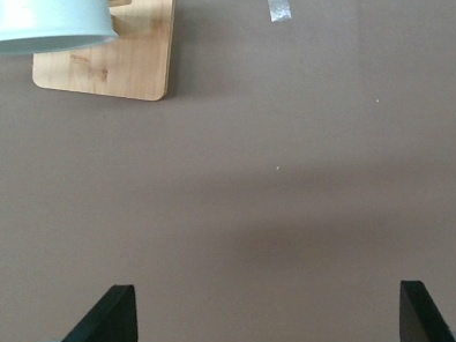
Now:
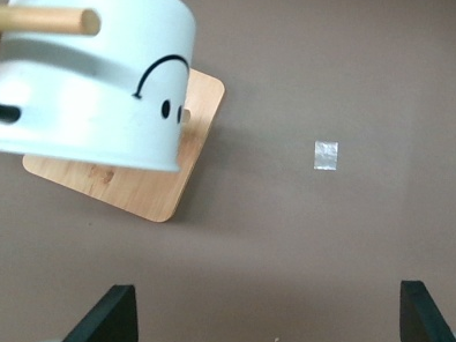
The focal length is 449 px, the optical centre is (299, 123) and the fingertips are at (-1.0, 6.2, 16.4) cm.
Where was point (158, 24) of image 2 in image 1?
out of view
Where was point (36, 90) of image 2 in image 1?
out of view
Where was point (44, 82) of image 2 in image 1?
out of view
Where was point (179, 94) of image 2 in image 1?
out of view
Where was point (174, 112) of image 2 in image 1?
out of view
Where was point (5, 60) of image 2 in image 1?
out of view
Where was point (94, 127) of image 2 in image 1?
[30, 12]
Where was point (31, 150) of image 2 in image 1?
out of view
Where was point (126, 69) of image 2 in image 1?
out of view
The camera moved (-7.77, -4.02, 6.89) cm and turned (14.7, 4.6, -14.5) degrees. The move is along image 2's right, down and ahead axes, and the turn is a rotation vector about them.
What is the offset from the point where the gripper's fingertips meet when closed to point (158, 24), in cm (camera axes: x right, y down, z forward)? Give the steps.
Match in image 1: out of view, so can't triangulate
Estimated depth ≈ 21.0 cm
Right of the camera = (x - centre x) * depth / focal length = (158 - 299) * 21.0 / 449 = -6.6 cm
Down from the camera = (y - centre y) * depth / focal length = (24 - 123) * 21.0 / 449 = -4.6 cm
Offset = (right, down, depth) - fingertips = (-6.6, -4.6, 21.0) - (-1.0, 6.2, 16.4) = (-5.6, -10.8, 4.6) cm
Between the fingers? no
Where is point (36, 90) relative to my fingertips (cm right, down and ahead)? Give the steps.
Match in image 1: out of view, so can't triangulate
Estimated depth ≈ 18.6 cm
Right of the camera = (x - centre x) * depth / focal length = (36 - 299) * 18.6 / 449 = -10.9 cm
Down from the camera = (y - centre y) * depth / focal length = (90 - 123) * 18.6 / 449 = -1.4 cm
Offset = (right, down, depth) - fingertips = (-10.9, -1.4, 18.6) - (-1.0, 6.2, 16.4) = (-9.9, -7.6, 2.2) cm
Between the fingers? no
